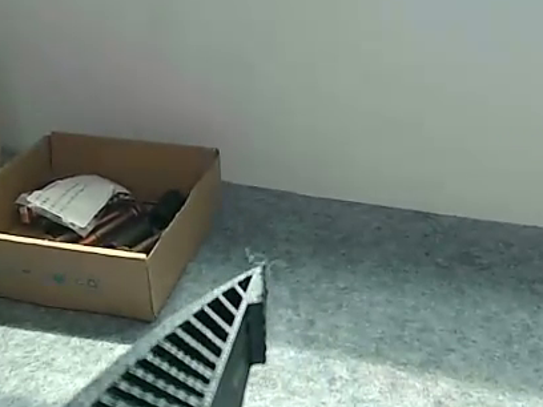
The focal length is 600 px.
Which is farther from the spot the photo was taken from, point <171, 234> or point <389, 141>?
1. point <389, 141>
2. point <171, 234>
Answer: 1. point <389, 141>
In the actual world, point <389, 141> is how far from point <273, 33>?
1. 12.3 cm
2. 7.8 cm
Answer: 1. 12.3 cm
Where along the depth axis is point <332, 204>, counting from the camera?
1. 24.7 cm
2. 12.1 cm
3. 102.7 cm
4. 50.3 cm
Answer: 4. 50.3 cm
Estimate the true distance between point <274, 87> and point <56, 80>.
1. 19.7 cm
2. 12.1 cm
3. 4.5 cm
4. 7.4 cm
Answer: 1. 19.7 cm
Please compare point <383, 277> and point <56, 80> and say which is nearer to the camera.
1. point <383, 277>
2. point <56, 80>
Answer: 1. point <383, 277>
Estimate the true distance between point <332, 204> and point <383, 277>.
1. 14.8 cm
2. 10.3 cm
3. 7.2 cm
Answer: 2. 10.3 cm
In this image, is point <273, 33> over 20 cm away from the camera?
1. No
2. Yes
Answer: 2. Yes
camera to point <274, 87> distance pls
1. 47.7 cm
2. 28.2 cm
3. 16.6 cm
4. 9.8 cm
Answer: 1. 47.7 cm
